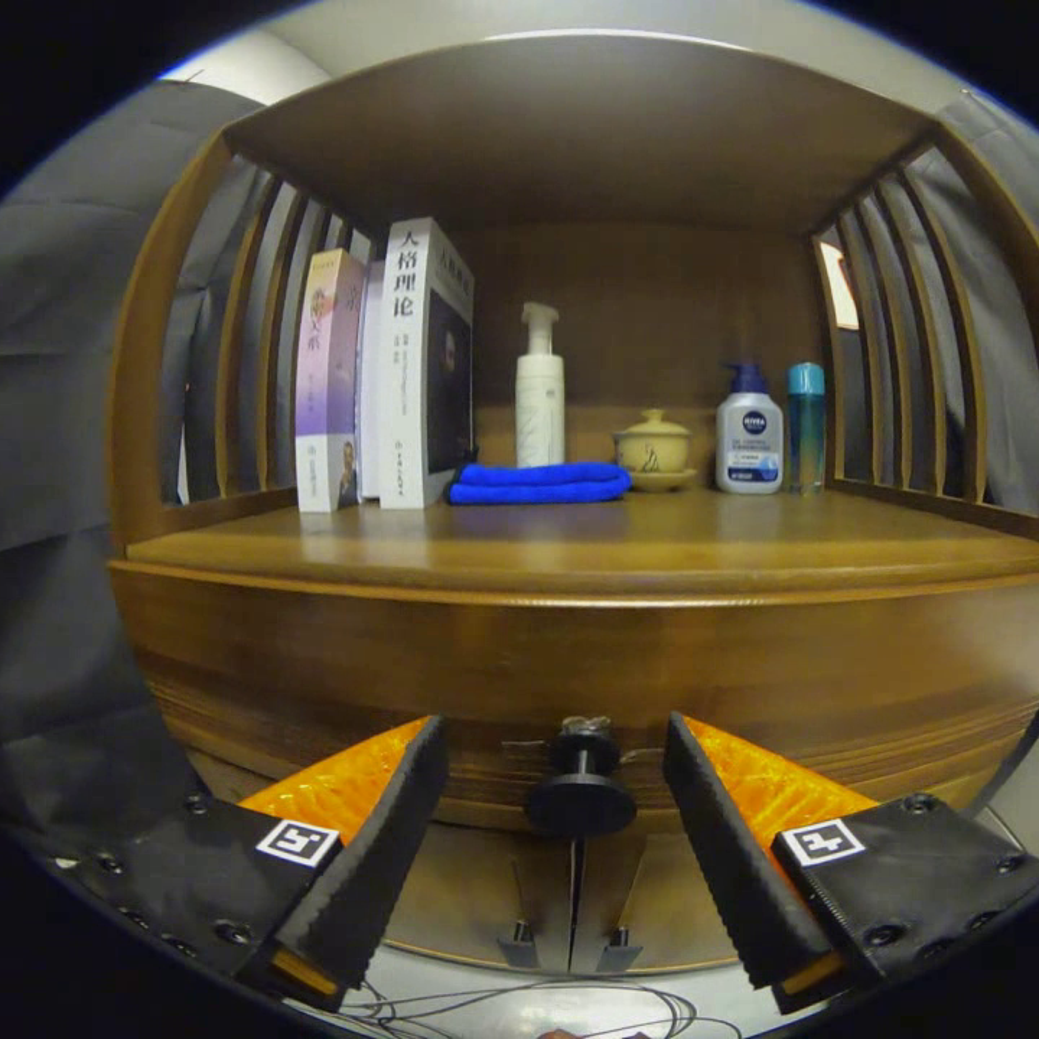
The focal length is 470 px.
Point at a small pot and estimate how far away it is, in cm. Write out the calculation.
Position in the image: (652, 445)
Opposite edges: (615, 441), (689, 441)
Size in pixels = 689 - 615 = 74 px
Actual size ≈ 6.5 cm
Distance = focal length * actual size / size in pixels = 470 * 6.5 / 74 = 41.3 cm
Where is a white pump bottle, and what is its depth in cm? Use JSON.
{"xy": [537, 365], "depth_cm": 38.2}
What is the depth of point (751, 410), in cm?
38.3
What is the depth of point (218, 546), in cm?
20.5
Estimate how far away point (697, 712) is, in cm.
16.7
